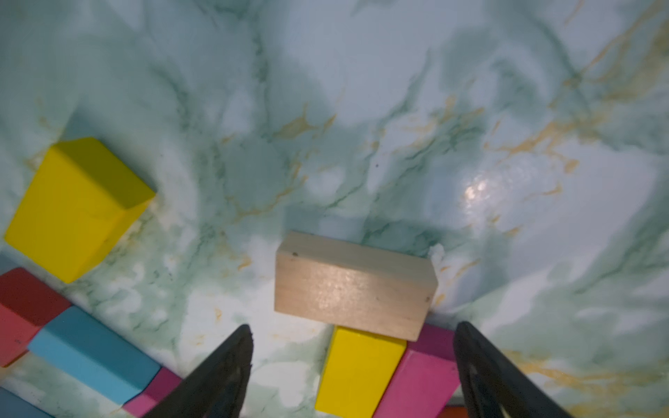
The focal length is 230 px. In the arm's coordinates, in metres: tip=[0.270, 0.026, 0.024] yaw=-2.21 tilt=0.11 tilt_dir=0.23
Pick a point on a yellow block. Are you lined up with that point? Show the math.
Yellow block: at (361, 369)
Where the gripper would land: (349, 333)
Gap right in the image ≈ 0.006 m
Gap up in the image ≈ -0.021 m
Image right, in the arm's axes = (cos(yaw), sin(yaw)) = (cos(-2.21), sin(-2.21)) = (-0.597, -0.803)
Image up, in the arm's axes = (-sin(yaw), cos(yaw)) = (0.803, -0.597)
Move = gap right · image right + gap up · image up = 0.006 · (-0.597, -0.803) + (-0.021) · (0.803, -0.597) = (-0.020, 0.008) m
Target = tip + move = (0.270, 0.026) + (-0.020, 0.008) = (0.250, 0.034) m
Distance to move = √((-0.020)² + 0.008²) = 0.022 m
Lined up (within 0.02 m)? 0.022 ≥ 0.02, so no
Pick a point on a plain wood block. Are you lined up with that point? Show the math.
Plain wood block: at (355, 285)
Where the gripper would land: (349, 333)
Gap right in the image ≈ 0.002 m
Gap up in the image ≈ 0.024 m
Image right, in the arm's axes = (cos(yaw), sin(yaw)) = (cos(-2.21), sin(-2.21)) = (-0.597, -0.803)
Image up, in the arm's axes = (-sin(yaw), cos(yaw)) = (0.803, -0.597)
Move = gap right · image right + gap up · image up = 0.002 · (-0.597, -0.803) + 0.024 · (0.803, -0.597) = (0.018, -0.016) m
Target = tip + move = (0.270, 0.026) + (0.018, -0.016) = (0.288, 0.010) m
Distance to move = √(0.018² + (-0.016)²) = 0.024 m
Lined up (within 0.02 m)? 0.024 ≥ 0.02, so no
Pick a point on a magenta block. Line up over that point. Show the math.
Magenta block: at (420, 379)
Where the gripper would land: (349, 333)
Gap right in the image ≈ 0.032 m
Gap up in the image ≈ -0.023 m
Image right, in the arm's axes = (cos(yaw), sin(yaw)) = (cos(-2.21), sin(-2.21)) = (-0.597, -0.803)
Image up, in the arm's axes = (-sin(yaw), cos(yaw)) = (0.803, -0.597)
Move = gap right · image right + gap up · image up = 0.032 · (-0.597, -0.803) + (-0.023) · (0.803, -0.597) = (-0.038, -0.012) m
Target = tip + move = (0.270, 0.026) + (-0.038, -0.012) = (0.232, 0.014) m
Distance to move = √((-0.038)² + (-0.012)²) = 0.040 m
Lined up before the move (within 0.02 m)? 0.040 ≥ 0.02, so no
